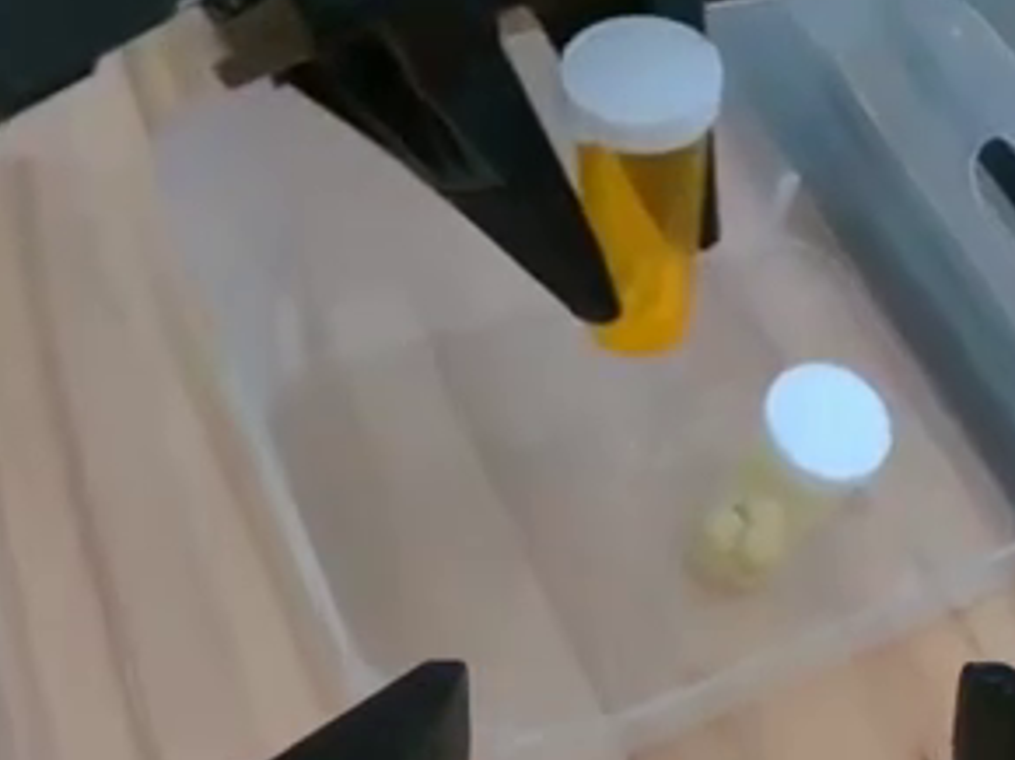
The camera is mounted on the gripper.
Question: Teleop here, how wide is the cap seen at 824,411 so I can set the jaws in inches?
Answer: 1.0 in

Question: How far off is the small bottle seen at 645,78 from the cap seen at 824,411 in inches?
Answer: 2.9 in

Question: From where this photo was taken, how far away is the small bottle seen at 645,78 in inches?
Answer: 7.3 in

